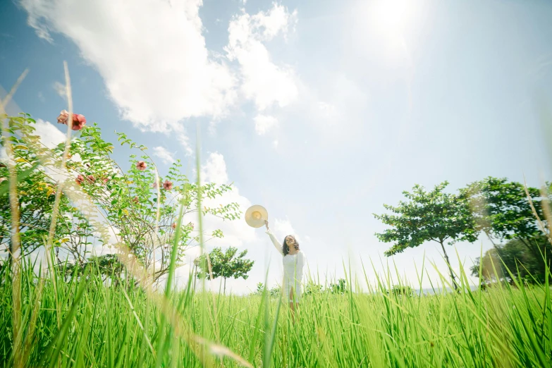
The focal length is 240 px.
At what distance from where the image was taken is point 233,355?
0.37 meters

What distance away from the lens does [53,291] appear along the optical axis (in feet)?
4.51

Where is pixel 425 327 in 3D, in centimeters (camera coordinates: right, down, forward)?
(59, 56, 94)

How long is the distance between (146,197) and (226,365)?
10.7ft

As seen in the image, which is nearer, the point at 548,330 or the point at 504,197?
the point at 548,330

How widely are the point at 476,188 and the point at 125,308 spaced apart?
81.3ft

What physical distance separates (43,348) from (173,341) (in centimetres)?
105

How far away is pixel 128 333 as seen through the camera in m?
1.02

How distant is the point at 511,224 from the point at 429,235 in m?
4.91

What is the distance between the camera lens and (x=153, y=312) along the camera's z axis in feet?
4.87

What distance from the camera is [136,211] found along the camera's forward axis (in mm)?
3619

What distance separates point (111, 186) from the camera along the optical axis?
3383 millimetres

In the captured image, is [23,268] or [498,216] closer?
[23,268]

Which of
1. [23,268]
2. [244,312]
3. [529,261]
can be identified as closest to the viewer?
[23,268]

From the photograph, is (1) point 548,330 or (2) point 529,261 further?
(2) point 529,261

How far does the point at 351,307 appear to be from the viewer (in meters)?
1.48

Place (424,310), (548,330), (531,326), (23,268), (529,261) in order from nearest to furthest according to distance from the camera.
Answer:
(548,330) < (531,326) < (23,268) < (424,310) < (529,261)

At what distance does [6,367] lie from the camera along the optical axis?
0.91 m

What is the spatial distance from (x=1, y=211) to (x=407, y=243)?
2309 cm

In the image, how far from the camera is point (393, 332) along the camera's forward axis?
1.18 metres

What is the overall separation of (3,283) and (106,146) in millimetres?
2134

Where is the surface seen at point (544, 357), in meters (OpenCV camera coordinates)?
(0.90, 0.58, 0.80)

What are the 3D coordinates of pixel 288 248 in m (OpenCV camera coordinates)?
(0.29, 1.50, 5.58)
